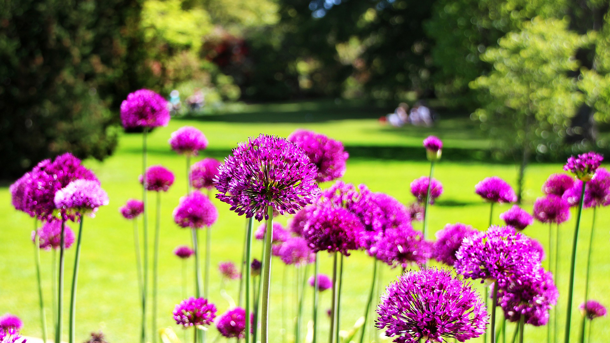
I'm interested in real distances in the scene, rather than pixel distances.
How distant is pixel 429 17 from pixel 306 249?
97.3ft

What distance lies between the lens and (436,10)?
18.6 metres

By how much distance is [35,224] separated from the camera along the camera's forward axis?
2352 millimetres

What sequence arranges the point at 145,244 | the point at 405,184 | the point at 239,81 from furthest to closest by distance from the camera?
1. the point at 239,81
2. the point at 405,184
3. the point at 145,244

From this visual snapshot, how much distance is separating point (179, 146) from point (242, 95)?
43410 mm

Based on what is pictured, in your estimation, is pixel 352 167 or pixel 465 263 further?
pixel 352 167

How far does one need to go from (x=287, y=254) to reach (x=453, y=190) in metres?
10.3

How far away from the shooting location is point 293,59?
44.5 meters

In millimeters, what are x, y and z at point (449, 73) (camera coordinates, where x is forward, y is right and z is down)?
(15695, 4375, -2979)

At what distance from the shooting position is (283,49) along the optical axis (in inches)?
1758

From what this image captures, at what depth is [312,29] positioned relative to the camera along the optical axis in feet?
105

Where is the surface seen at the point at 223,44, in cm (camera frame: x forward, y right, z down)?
(4219, -664, -1031)

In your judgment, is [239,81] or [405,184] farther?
[239,81]

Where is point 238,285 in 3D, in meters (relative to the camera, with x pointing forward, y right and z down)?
(6.76, -0.86, 1.49)

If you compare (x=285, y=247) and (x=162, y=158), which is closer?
(x=285, y=247)

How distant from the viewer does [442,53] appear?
1606 centimetres

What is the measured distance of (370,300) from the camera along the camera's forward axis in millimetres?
2252

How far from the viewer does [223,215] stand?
10430mm

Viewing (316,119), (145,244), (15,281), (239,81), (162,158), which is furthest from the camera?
(239,81)

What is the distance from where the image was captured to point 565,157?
15.9 metres

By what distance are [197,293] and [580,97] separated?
11130 millimetres

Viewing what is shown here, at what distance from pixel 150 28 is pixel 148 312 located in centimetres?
1420

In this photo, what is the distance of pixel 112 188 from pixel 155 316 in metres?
9.69
